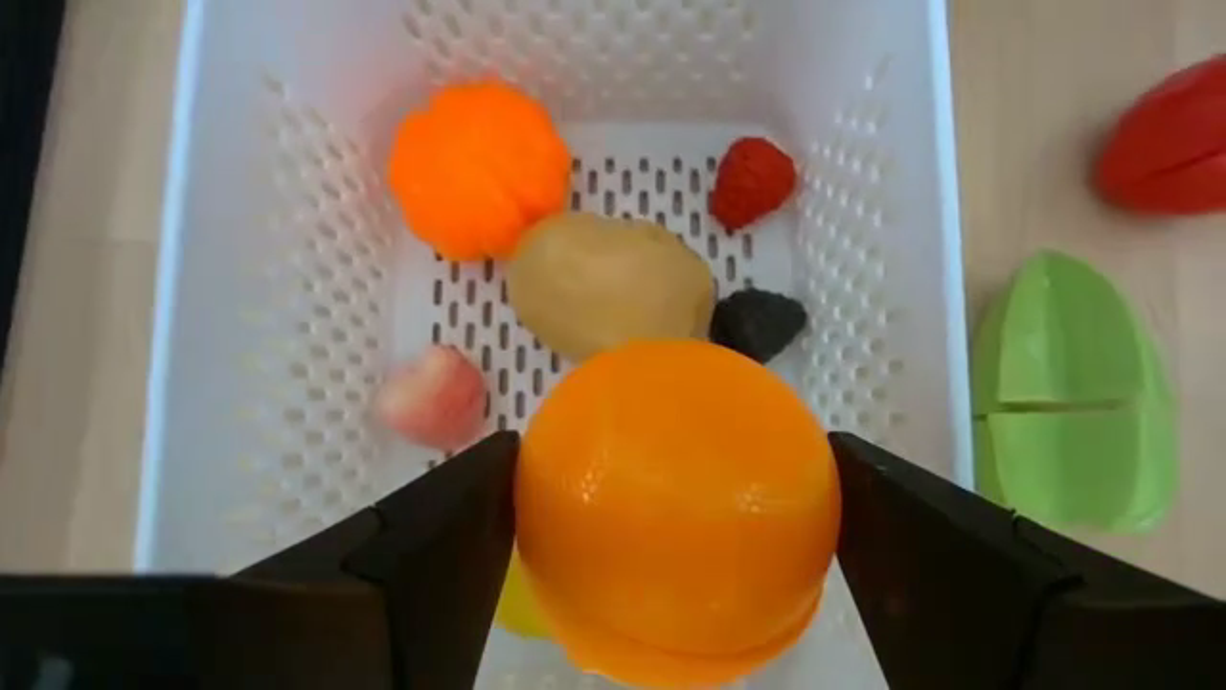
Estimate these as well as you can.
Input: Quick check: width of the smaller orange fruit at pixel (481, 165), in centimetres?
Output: 5.0
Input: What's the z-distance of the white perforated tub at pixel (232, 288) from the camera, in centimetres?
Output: 13.6
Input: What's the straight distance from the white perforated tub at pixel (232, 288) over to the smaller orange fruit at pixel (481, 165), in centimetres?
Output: 6.6
